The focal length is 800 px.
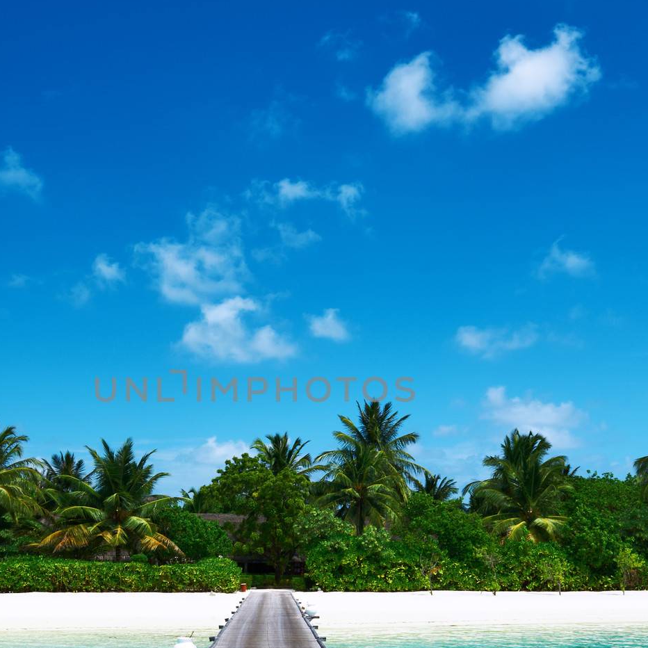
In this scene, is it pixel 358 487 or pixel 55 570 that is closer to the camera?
pixel 55 570

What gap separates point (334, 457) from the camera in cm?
3827

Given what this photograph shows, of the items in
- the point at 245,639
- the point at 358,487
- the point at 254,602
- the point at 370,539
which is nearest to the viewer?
the point at 245,639

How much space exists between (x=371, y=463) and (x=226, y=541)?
761cm

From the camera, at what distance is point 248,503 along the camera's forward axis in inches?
1589

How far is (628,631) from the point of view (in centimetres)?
2438

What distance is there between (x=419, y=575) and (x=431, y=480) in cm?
2403

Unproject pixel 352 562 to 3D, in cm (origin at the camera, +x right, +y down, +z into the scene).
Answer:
(109, 939, 3084)

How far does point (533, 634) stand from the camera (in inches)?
914

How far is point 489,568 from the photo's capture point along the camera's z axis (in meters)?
31.6

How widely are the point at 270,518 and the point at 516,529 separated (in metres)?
11.5

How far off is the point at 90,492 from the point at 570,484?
23734 millimetres

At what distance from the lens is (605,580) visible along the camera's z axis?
3356 centimetres

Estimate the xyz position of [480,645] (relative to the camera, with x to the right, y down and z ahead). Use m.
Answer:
(4.03, 8.36, 20.49)

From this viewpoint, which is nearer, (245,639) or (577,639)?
(245,639)

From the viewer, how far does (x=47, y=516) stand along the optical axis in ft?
124

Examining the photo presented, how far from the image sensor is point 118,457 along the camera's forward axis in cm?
3345

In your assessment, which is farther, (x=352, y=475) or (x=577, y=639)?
(x=352, y=475)

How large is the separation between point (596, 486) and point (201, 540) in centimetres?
1966

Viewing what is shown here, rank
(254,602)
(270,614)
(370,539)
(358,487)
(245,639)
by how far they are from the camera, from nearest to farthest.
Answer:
(245,639), (270,614), (254,602), (370,539), (358,487)

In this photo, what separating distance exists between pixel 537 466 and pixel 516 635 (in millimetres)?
17682

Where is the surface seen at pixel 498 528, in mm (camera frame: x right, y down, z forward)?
(8304, 9946, 38579)

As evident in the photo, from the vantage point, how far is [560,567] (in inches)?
1296
